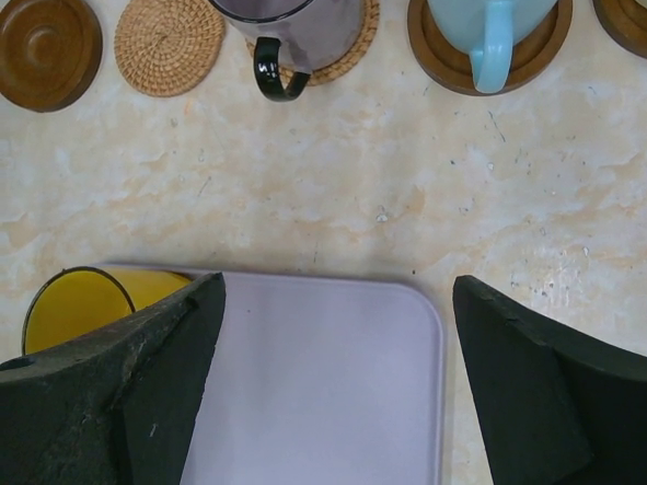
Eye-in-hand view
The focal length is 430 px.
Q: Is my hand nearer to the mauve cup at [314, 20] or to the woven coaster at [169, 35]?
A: The mauve cup.
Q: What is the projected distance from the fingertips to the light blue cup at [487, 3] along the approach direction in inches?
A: 5.1 in.
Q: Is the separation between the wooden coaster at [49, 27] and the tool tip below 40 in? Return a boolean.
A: True
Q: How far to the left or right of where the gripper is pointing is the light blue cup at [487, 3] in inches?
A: Right: 2.7 in.
